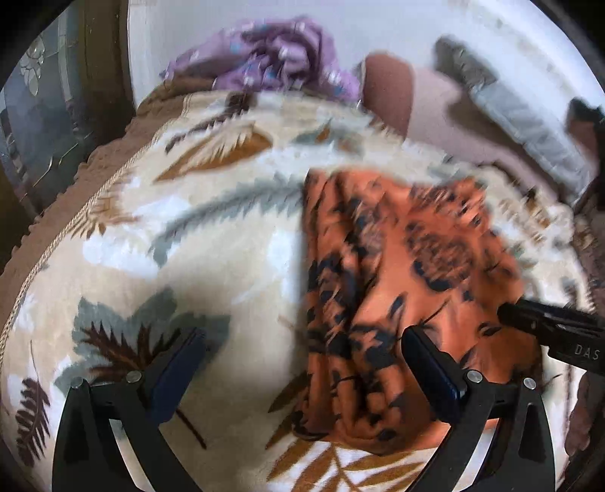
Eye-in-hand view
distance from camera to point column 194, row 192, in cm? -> 23.2 cm
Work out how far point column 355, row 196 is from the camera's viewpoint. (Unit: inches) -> 6.9 in
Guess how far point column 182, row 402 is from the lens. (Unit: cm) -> 10.8 cm
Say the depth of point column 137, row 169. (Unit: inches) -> 10.2 in
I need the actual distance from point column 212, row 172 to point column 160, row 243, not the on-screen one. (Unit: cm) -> 11.3 cm
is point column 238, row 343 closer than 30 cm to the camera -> yes
